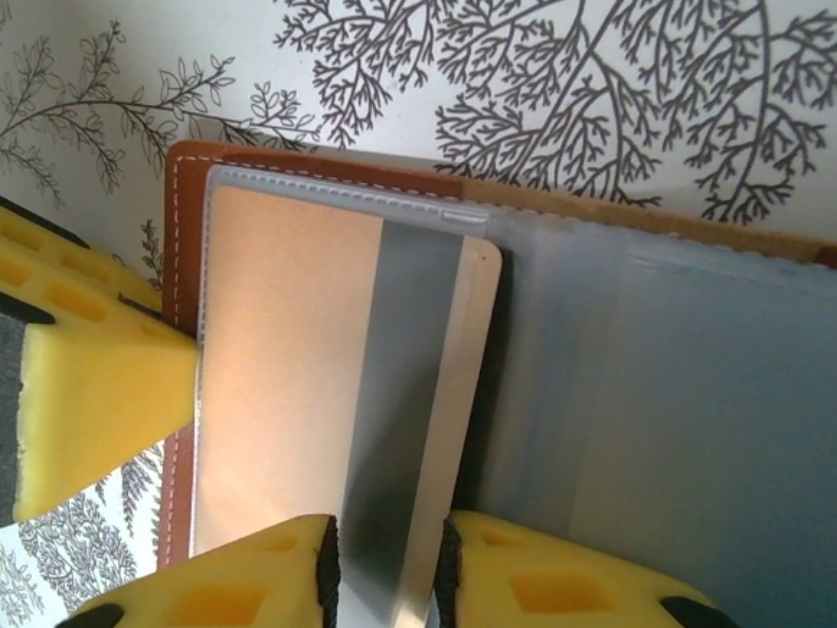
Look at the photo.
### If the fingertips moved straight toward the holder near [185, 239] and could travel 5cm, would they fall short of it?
Yep

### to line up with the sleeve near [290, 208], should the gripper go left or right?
Left

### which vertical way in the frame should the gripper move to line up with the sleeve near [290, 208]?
Up

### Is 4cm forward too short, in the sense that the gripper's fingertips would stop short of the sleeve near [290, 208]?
Nope

